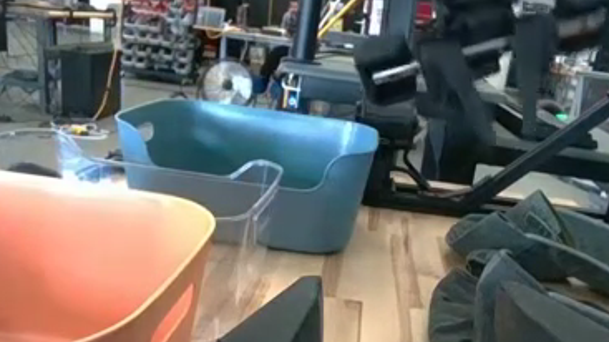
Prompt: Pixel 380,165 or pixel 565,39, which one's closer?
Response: That's pixel 565,39.

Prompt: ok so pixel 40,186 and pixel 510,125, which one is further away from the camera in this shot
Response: Farther: pixel 510,125

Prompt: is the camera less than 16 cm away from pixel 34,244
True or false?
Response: False.

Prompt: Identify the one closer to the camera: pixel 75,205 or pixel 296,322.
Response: Should be pixel 296,322.

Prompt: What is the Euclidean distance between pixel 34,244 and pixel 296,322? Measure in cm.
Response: 31.2 cm or so.

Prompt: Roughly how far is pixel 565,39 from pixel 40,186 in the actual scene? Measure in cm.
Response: I'd say 35.7 cm.

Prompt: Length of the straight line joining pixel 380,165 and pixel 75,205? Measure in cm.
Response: Around 46.4 cm.

